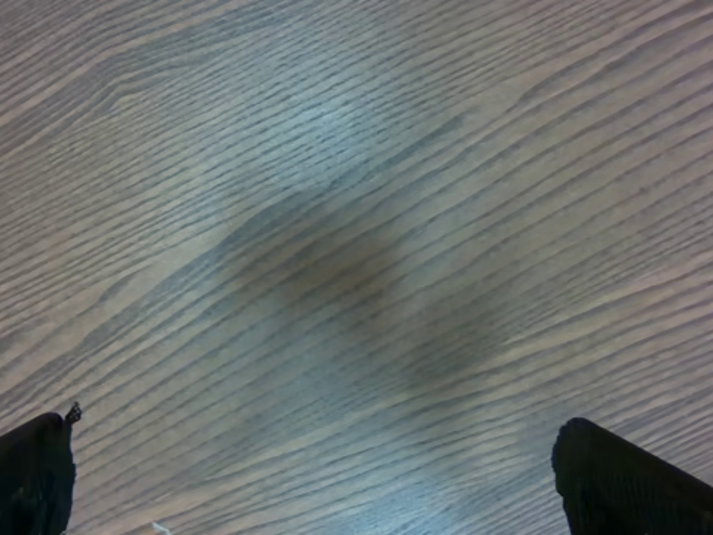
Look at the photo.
Less than 50 cm between the lens and the surface at (373, 470)? Answer yes or no.

Yes

Is the separation between the surface at (89, 223) and the camera under 40 cm? Answer yes or no.

Yes

Camera-to-surface at (424, 182) range? Use a full sentence.

Looking through the camera, the surface at (424, 182) is about 24.9 cm away.

What's the distance to the surface at (216, 167) from the camera position? Use a full sentence.

As far as I can tell, the surface at (216, 167) is 24.1 cm from the camera.

Give me the direct distance from the surface at (89, 223) to the surface at (216, 167). Use a full sentence.

Going straight from the surface at (89, 223) to the surface at (216, 167) covers 7.2 cm.

